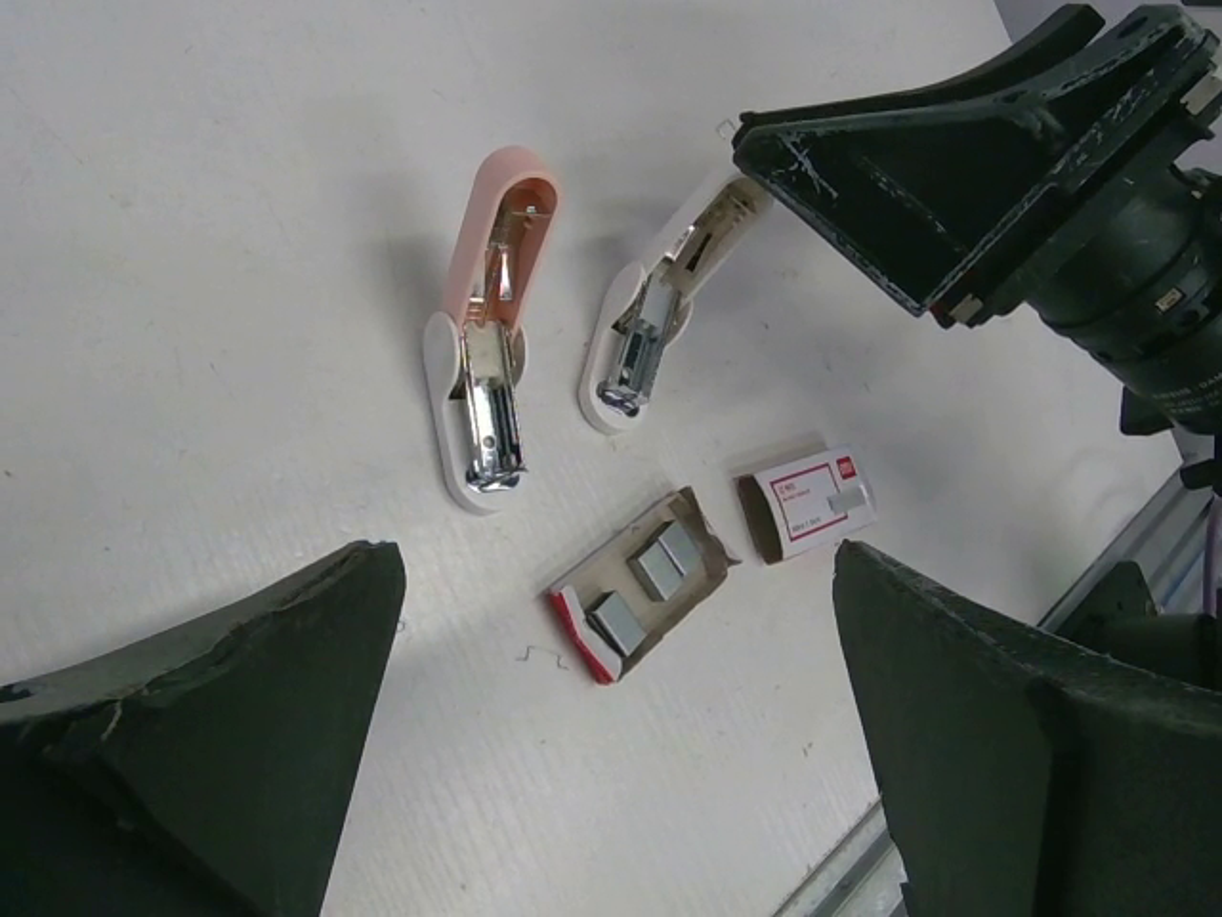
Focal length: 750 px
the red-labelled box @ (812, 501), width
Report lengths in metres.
0.039 m
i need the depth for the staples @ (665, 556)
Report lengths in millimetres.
281 mm
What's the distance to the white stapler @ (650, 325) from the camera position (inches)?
11.4 in
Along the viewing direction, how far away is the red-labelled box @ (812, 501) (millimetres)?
324 mm
